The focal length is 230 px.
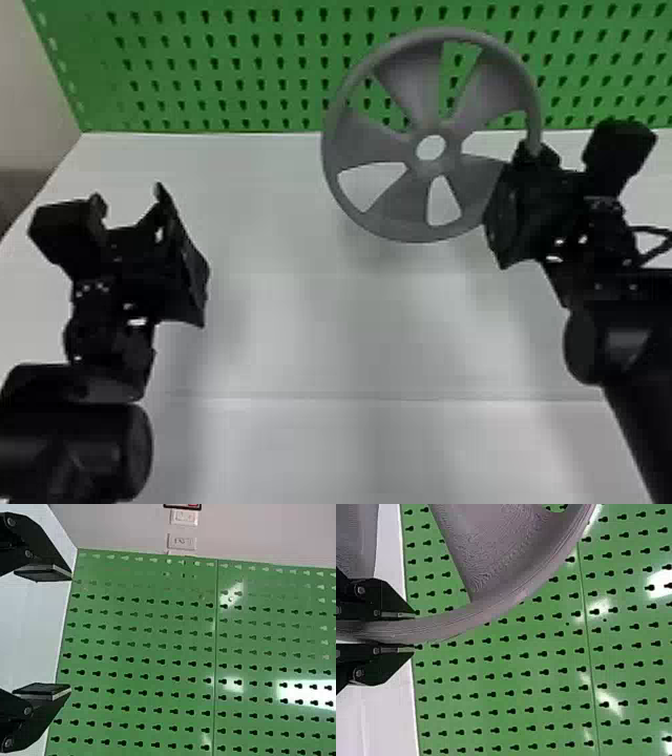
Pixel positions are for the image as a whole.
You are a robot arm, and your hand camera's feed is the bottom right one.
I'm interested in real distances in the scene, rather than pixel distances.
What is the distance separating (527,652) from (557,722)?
204 millimetres

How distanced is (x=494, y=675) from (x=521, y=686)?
0.078 metres

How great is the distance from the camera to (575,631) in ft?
2.027

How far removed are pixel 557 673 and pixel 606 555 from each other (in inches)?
13.70

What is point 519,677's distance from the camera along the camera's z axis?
0.624 m

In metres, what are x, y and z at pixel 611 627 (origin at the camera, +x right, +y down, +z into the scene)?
(0.287, -0.007, 0.602)

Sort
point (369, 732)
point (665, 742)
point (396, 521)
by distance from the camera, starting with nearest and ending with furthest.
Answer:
point (369, 732), point (665, 742), point (396, 521)

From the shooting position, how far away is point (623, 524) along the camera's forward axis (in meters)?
0.604

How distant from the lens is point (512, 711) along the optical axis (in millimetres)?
634

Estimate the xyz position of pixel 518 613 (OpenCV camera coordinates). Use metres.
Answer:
(0.039, -0.045, 0.629)

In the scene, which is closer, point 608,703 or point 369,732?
point 369,732

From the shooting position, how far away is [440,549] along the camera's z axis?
654 millimetres

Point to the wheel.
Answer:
(455, 623)

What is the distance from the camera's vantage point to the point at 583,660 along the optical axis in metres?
0.609

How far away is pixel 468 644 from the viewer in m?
0.645

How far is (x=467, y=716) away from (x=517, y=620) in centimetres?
30.4

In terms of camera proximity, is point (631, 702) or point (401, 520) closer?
point (631, 702)

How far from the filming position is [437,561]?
25.78 inches
